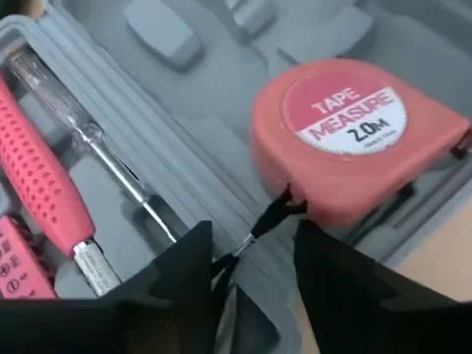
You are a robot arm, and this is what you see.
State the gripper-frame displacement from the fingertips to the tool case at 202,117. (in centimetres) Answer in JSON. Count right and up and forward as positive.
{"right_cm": -2.0, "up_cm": 3.0, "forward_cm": 5.2}
